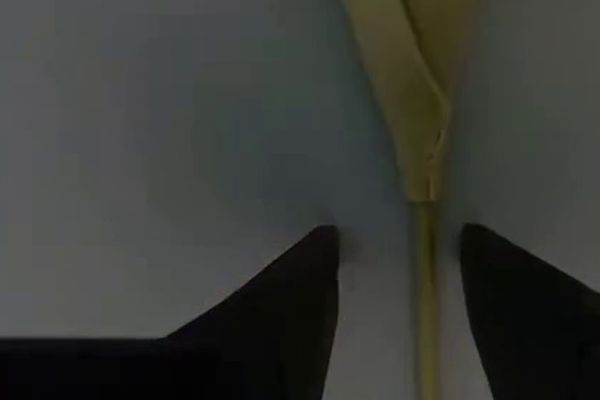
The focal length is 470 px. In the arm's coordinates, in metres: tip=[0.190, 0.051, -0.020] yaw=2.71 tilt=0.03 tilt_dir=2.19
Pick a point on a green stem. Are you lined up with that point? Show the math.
Green stem: at (426, 319)
Spot straight below the gripper: (403, 240)
Offset right in the picture ≈ 0.004 m
Offset up in the picture ≈ -0.016 m
Picture right, in the arm's axes = (cos(yaw), sin(yaw)) = (cos(2.71), sin(2.71)) = (-0.908, 0.418)
Picture up, in the arm's axes = (-sin(yaw), cos(yaw)) = (-0.418, -0.908)
Move = offset right × picture right + offset up × picture up = 0.004 × (-0.908, 0.418) + (-0.016) × (-0.418, -0.908) = (0.003, 0.016) m
New position = tip + move = (0.190, 0.051) + (0.003, 0.016) = (0.193, 0.067) m
Length of the move = √(0.003² + 0.016²) = 0.016 m
Lined up (within 0.02 m)? 0.016 < 0.02, so yes
